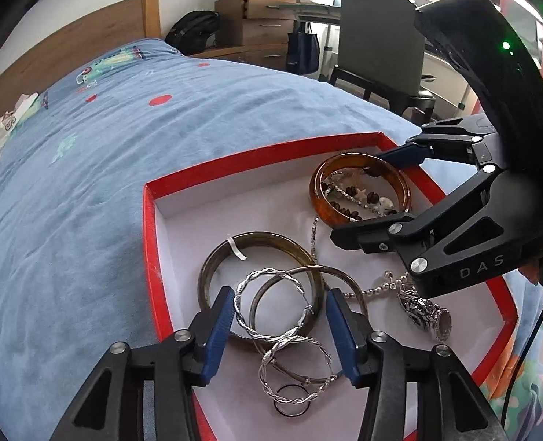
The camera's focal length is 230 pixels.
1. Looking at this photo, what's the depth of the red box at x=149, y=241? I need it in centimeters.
I'd say 11.4 centimeters.
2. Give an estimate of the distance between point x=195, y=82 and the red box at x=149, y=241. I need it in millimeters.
Close to 404 millimeters.
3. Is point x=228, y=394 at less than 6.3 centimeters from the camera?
no
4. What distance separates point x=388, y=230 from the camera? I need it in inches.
4.1 inches from the camera.
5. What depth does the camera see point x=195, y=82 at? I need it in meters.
Maybe 0.379 meters.
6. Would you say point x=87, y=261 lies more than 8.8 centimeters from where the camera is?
yes
